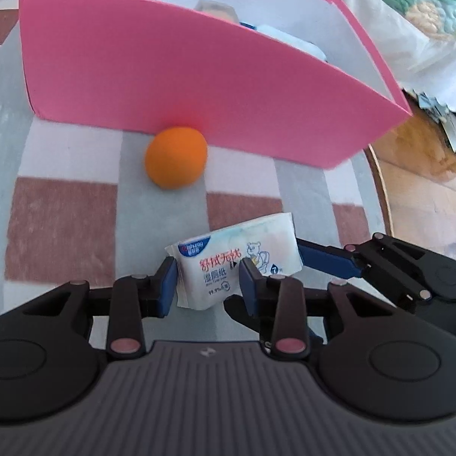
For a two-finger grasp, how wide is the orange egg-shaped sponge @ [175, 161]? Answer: 41 mm.
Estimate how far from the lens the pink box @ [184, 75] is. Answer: 155 mm.
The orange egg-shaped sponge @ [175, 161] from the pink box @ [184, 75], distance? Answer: 53 mm.
